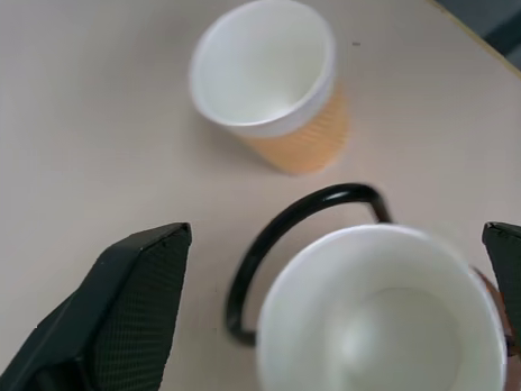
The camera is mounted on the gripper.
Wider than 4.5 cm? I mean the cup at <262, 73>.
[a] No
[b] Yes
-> [b]
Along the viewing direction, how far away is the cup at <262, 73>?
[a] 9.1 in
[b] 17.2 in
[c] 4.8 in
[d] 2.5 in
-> [a]
